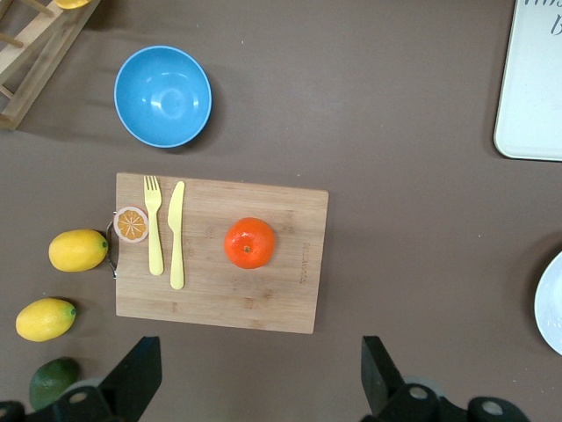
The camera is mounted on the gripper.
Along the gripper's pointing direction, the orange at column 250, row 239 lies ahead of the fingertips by 12.4in.
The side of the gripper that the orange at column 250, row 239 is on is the left.
